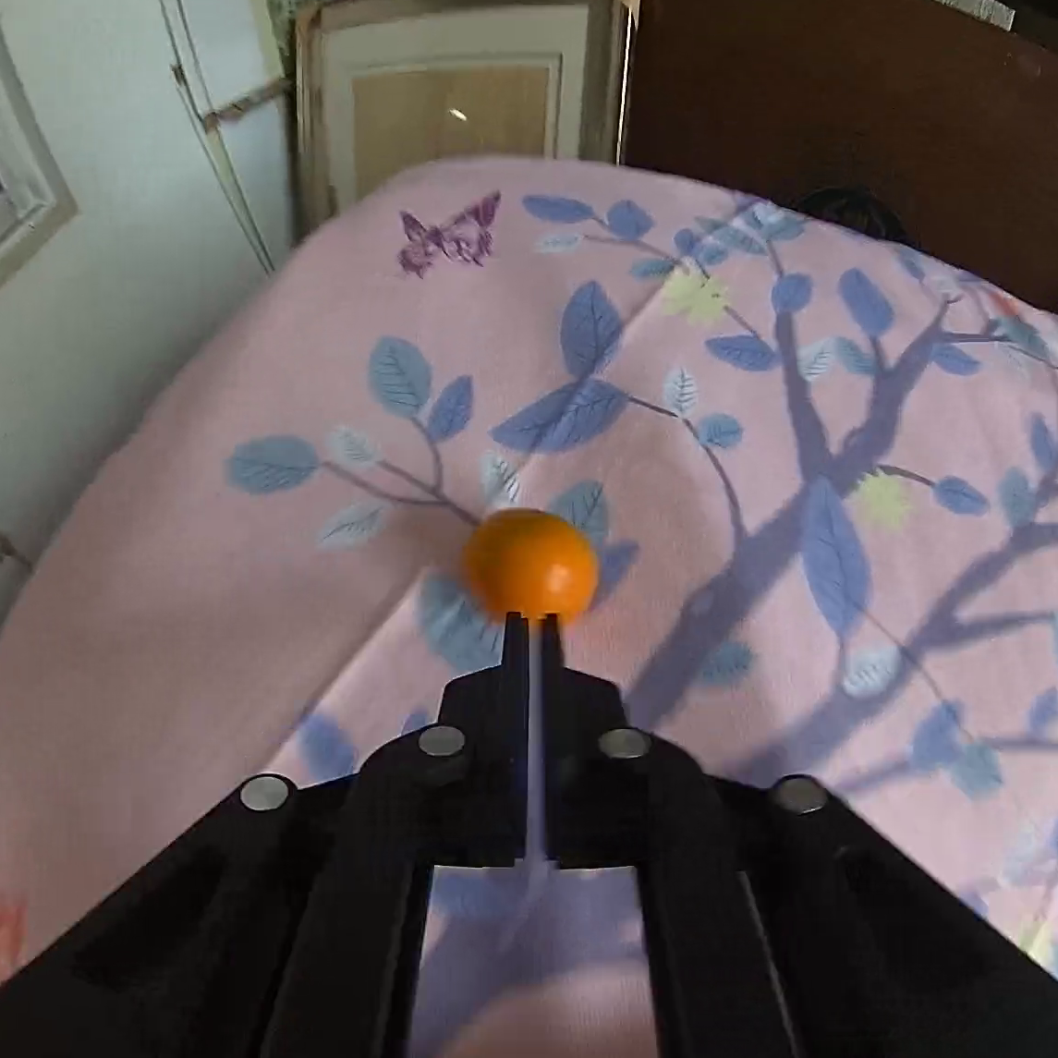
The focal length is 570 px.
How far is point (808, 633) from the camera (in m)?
0.158
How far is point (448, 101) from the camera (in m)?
0.770
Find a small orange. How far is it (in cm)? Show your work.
Location: (528, 564)
Edges: (462, 561), (597, 568)
Size in the image = √((597 − 462)² + (568 − 561)²) = 135 px
Actual size ≈ 3.8 cm
Distance from the camera = focal length × actual size / size in the image = 570 × 3.8 / 135 = 16.0 cm
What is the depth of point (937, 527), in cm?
17.1
